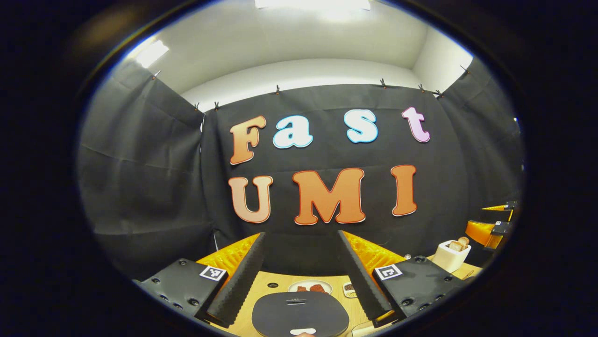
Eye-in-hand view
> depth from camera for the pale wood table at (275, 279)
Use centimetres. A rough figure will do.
62 centimetres from the camera.
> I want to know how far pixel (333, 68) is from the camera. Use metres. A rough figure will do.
Somewhere near 1.07 metres.
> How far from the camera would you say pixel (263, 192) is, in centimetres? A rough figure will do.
I'd estimate 85 centimetres.
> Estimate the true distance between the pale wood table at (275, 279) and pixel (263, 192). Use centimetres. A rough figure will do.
About 60 centimetres apart.
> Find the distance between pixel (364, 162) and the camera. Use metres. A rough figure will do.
About 0.74 metres from the camera.
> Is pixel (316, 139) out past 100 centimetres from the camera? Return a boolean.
False
